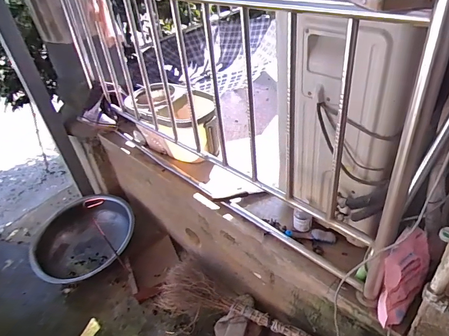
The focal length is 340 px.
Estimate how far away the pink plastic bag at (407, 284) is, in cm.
83.1
